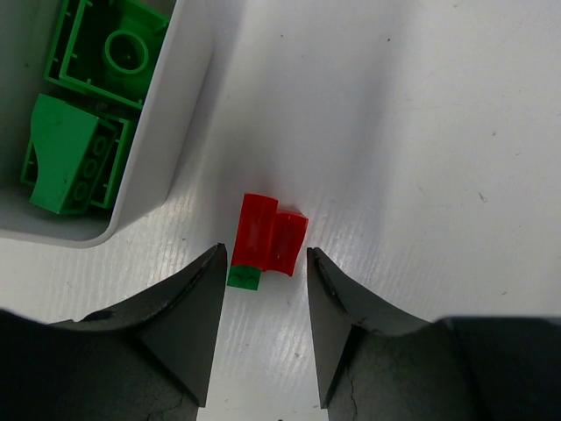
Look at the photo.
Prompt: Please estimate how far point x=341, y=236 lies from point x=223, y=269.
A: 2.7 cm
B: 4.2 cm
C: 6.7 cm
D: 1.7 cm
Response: C

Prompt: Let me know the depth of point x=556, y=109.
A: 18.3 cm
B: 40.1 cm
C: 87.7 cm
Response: A

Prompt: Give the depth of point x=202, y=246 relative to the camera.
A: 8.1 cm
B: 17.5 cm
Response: B

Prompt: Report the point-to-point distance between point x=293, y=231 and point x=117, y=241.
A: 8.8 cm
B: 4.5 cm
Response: A

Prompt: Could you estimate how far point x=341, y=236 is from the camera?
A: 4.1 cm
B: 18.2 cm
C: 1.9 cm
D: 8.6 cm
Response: B

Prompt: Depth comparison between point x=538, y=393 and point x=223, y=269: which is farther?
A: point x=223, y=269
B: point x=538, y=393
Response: A

